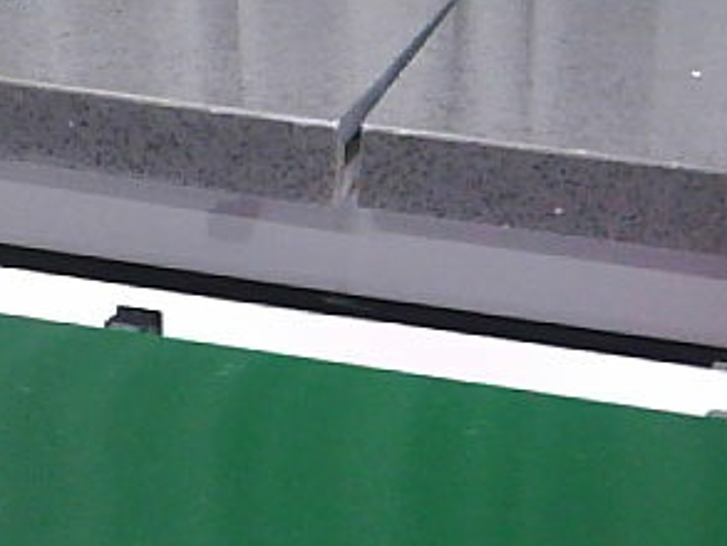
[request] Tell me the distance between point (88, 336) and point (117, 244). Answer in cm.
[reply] About 21.0 centimetres.
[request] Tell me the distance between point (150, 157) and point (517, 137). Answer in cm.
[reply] About 16.5 centimetres.
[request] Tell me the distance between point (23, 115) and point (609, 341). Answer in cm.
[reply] About 28.7 centimetres.
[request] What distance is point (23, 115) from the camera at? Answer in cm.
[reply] 56.5 centimetres.
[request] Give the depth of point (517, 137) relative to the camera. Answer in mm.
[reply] It's 532 millimetres away.
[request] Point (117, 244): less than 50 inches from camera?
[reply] Yes.
